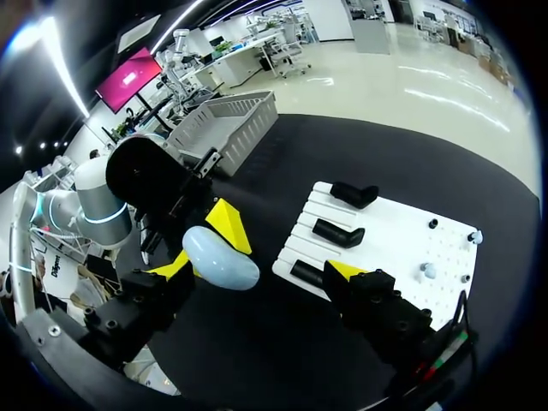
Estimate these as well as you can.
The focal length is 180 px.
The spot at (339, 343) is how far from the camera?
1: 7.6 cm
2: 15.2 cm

2

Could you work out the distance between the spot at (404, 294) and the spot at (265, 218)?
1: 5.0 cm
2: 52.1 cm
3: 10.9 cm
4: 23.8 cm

4

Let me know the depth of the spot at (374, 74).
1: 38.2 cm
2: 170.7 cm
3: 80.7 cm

2

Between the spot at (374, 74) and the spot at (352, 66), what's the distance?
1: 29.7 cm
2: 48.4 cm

2

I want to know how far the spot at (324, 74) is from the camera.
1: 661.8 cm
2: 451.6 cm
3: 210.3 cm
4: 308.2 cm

3

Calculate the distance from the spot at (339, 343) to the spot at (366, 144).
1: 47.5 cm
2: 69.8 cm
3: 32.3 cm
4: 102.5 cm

3

